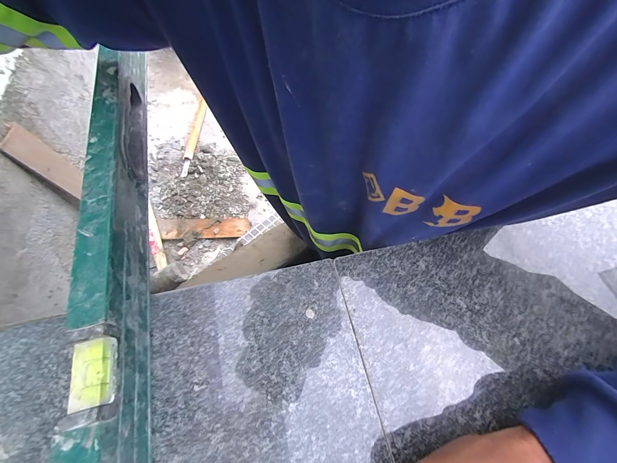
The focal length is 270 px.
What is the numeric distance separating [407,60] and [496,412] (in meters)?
0.242

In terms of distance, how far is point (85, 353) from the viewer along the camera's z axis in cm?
15.1

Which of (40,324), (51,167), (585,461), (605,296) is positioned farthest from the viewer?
(51,167)

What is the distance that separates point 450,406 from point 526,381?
0.215ft

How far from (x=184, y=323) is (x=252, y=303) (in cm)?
5.5

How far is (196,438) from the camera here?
17.8cm

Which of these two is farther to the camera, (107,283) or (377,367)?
(377,367)

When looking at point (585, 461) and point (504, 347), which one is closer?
point (585, 461)

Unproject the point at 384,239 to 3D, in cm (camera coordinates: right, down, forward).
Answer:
(7.1, 0.8, 25.1)

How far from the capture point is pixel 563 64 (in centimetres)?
11.5

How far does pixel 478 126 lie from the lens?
140mm

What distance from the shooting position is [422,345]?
21.3 cm

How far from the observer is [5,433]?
0.571 feet

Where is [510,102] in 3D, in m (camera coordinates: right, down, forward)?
(0.098, -0.062, 0.129)

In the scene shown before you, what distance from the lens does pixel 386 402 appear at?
0.635 ft

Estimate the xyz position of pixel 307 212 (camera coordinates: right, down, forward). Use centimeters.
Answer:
(-0.1, -2.1, 29.5)

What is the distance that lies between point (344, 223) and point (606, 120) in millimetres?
192

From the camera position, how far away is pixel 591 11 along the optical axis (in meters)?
0.104

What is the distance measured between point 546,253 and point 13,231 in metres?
0.674

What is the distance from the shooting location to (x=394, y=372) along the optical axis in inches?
7.97

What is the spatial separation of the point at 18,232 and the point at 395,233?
1.748 feet

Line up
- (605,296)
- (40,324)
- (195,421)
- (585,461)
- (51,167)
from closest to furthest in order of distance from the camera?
(585,461) < (195,421) < (40,324) < (605,296) < (51,167)

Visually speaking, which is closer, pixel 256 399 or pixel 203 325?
pixel 256 399
